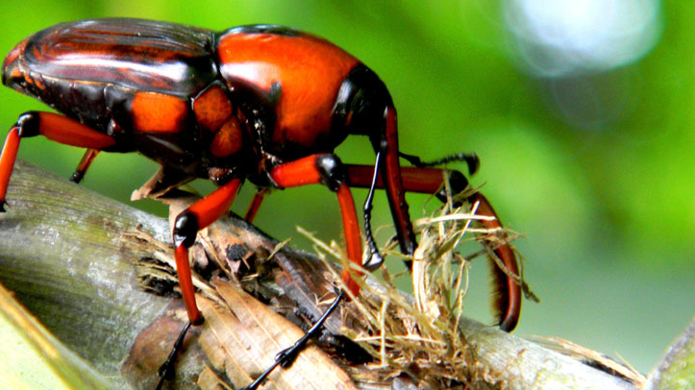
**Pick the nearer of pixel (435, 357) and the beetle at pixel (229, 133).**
pixel (435, 357)

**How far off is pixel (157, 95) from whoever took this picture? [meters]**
0.066 meters

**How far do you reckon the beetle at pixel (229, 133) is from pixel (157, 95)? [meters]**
0.007 meters

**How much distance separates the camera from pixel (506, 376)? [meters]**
0.047 meters

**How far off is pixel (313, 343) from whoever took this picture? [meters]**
0.050 meters

